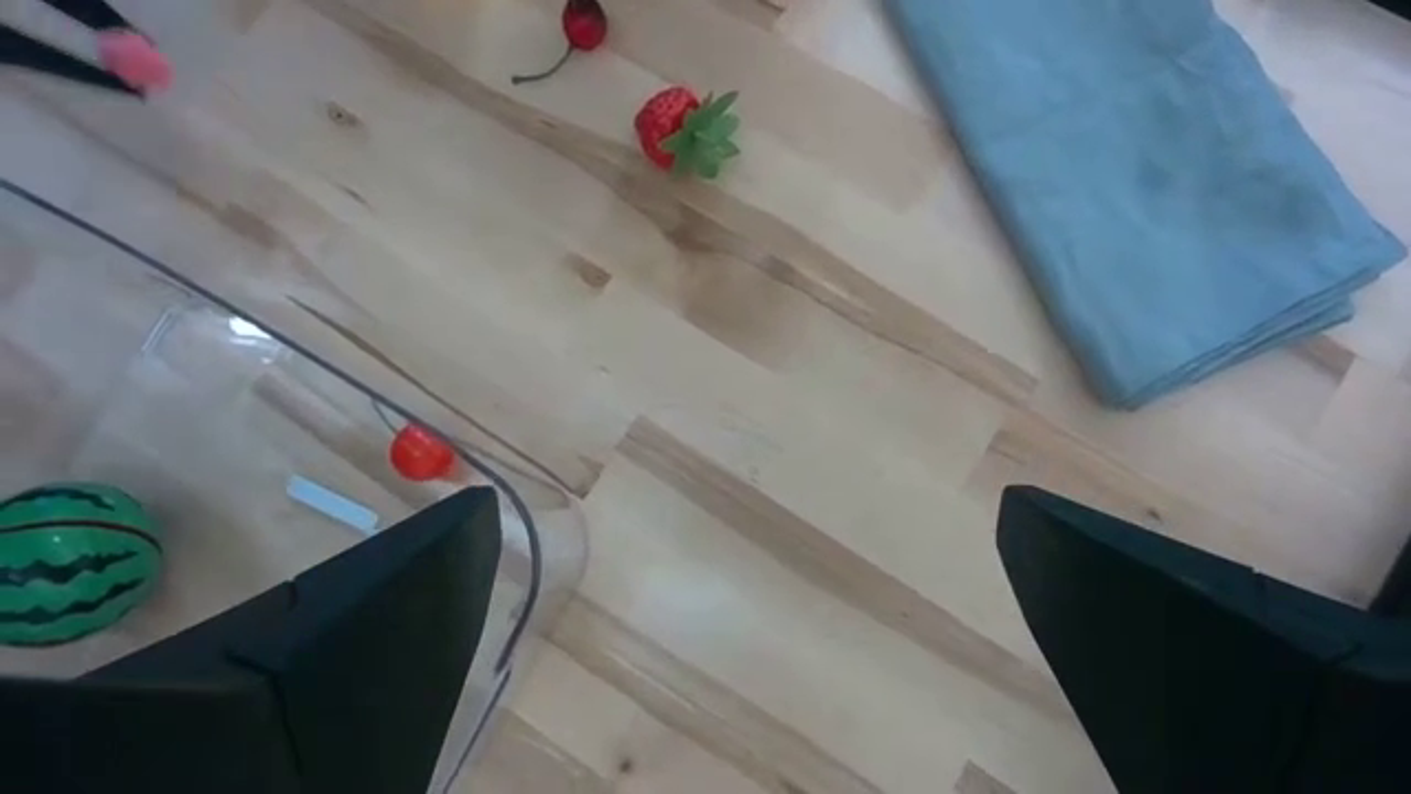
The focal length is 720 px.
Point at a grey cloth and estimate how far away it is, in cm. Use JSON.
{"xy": [1198, 239], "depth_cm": 28.9}
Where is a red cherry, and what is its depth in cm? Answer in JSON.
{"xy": [424, 455], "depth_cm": 28.9}
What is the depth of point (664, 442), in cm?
30.4
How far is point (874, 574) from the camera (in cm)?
29.0
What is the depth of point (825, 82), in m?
0.320
